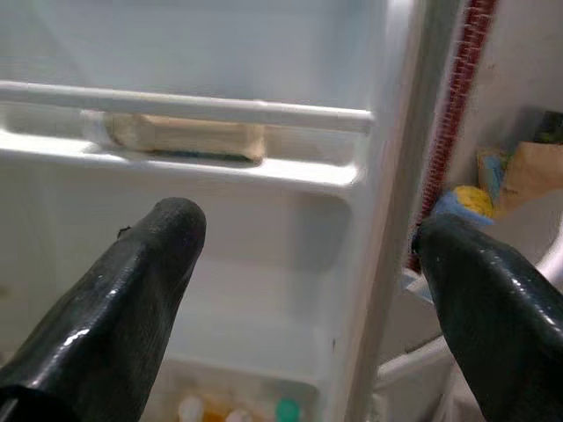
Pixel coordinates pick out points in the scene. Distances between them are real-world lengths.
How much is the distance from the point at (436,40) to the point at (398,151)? 6.2 centimeters
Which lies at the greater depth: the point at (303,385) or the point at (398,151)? The point at (303,385)
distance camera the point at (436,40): 18.8 centimeters
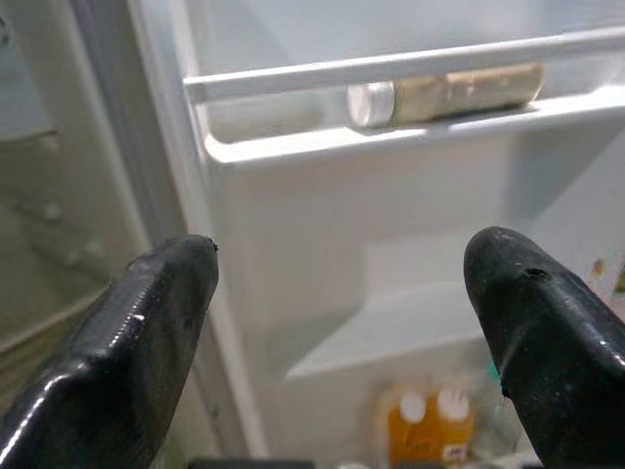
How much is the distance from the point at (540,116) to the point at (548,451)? 25.1 centimeters
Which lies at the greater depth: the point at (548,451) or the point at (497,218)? The point at (497,218)
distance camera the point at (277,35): 26.4 centimeters
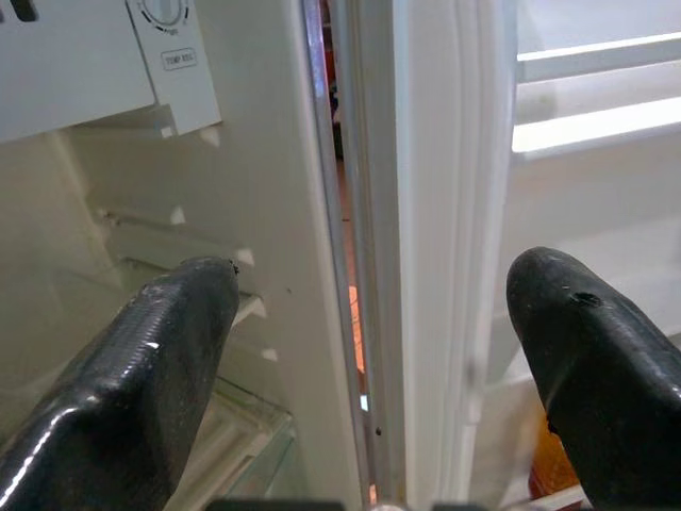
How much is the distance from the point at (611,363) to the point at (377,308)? 31.9 centimeters
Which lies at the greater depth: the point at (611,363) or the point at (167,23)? The point at (167,23)
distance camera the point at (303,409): 49.9 centimeters
